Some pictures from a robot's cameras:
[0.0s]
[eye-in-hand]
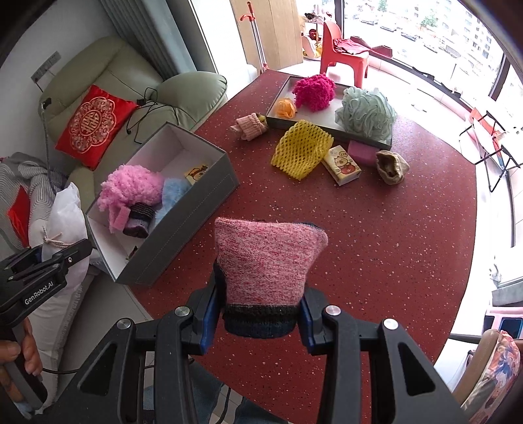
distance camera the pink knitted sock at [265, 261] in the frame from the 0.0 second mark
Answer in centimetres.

8.7

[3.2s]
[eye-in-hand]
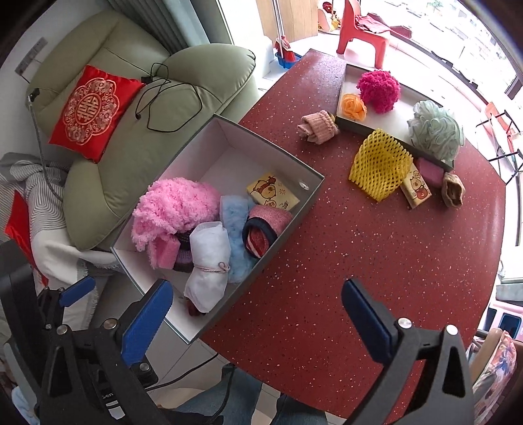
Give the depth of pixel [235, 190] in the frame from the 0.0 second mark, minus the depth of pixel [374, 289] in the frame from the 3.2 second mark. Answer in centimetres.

10.9

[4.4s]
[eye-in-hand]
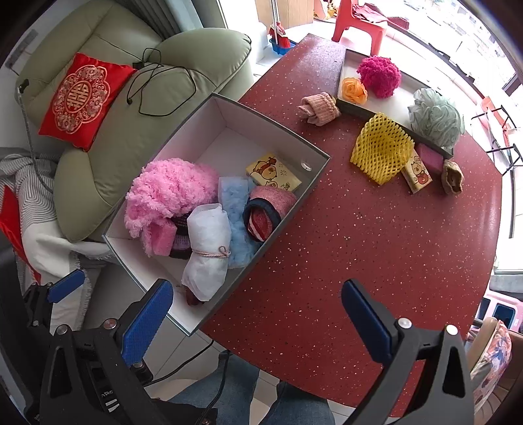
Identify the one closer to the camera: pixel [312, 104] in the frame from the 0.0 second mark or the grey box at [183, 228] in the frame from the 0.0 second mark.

grey box at [183, 228] in the frame from the 0.0 second mark

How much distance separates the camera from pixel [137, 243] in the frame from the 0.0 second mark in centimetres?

38.7

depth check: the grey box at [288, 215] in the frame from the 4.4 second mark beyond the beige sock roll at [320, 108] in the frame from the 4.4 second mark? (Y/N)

N

